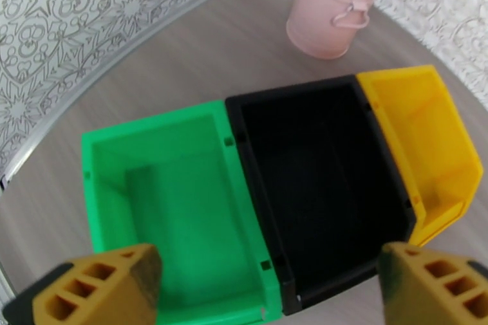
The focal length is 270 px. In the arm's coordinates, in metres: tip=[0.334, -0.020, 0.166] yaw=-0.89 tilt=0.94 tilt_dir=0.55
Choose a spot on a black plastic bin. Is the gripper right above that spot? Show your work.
Black plastic bin: at (291, 88)
Where the gripper would land: (237, 258)
Error right in the picture ~ 0.032 m
Error up in the picture ~ 0.131 m
Picture right, in the arm's axes = (cos(yaw), sin(yaw)) = (cos(-0.89), sin(-0.89)) = (0.629, -0.777)
Picture up, in the arm's axes = (-sin(yaw), cos(yaw)) = (0.777, 0.629)
Move = error right * picture right + error up * picture up = 0.032 * (0.629, -0.777) + 0.131 * (0.777, 0.629) = (0.122, 0.058) m
New position = tip + move = (0.334, -0.020) + (0.122, 0.058) = (0.456, 0.038) m
Distance to move = sqrt(0.122**2 + 0.058**2) = 0.135 m
Lined up (within 0.02 m)? 0.135 >= 0.02, so no
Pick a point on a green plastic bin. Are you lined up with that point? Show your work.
Green plastic bin: at (154, 120)
Where the gripper would land: (237, 258)
Error right in the picture ~ -0.072 m
Error up in the picture ~ 0.098 m
Picture right, in the arm's axes = (cos(yaw), sin(yaw)) = (cos(-0.89), sin(-0.89)) = (0.629, -0.777)
Picture up, in the arm's axes = (-sin(yaw), cos(yaw)) = (0.777, 0.629)
Move = error right * picture right + error up * picture up = -0.072 * (0.629, -0.777) + 0.098 * (0.777, 0.629) = (0.031, 0.118) m
New position = tip + move = (0.334, -0.020) + (0.031, 0.118) = (0.365, 0.098) m
Distance to move = sqrt(0.031**2 + 0.118**2) = 0.122 m
Lined up (within 0.02 m)? 0.122 >= 0.02, so no
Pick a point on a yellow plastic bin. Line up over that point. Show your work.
Yellow plastic bin: at (438, 157)
Where the gripper would land: (237, 258)
Error right in the picture ~ 0.232 m
Error up in the picture ~ 0.095 m
Picture right, in the arm's axes = (cos(yaw), sin(yaw)) = (cos(-0.89), sin(-0.89)) = (0.629, -0.777)
Picture up, in the arm's axes = (-sin(yaw), cos(yaw)) = (0.777, 0.629)
Move = error right * picture right + error up * picture up = 0.232 * (0.629, -0.777) + 0.095 * (0.777, 0.629) = (0.220, -0.121) m
New position = tip + move = (0.334, -0.020) + (0.220, -0.121) = (0.554, -0.141) m
Distance to move = sqrt(0.220**2 + (-0.121)**2) = 0.251 m
Lined up to begin with (within 0.02 m)? 0.251 >= 0.02, so no
